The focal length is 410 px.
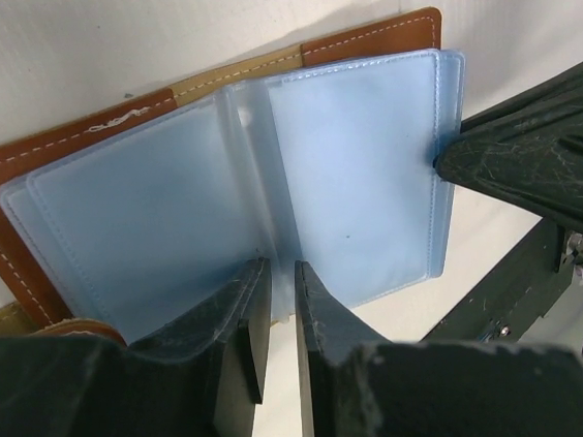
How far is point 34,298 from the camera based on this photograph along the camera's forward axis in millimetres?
108

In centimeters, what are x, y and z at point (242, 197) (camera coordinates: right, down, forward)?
(-1.6, -0.7, 12.9)

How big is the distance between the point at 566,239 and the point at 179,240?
0.35 meters

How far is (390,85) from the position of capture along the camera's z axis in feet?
0.42

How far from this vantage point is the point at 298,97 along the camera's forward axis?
4.79 inches

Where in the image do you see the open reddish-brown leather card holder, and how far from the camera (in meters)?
[371,38], 0.144 meters

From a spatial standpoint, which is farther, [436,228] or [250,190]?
[436,228]

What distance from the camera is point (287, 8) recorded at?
0.413ft

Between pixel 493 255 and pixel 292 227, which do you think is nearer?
pixel 292 227

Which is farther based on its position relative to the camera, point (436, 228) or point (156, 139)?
point (436, 228)

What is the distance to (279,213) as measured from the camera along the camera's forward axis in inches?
5.43

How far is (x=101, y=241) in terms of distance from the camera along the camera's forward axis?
0.367 feet

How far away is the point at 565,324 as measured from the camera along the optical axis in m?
0.46

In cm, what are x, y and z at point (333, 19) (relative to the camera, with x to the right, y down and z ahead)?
(1.4, -6.8, 13.7)

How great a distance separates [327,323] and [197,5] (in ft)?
0.30

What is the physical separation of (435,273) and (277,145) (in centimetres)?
9.3

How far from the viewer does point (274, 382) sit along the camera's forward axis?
7.28 inches

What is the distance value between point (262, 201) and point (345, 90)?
44mm
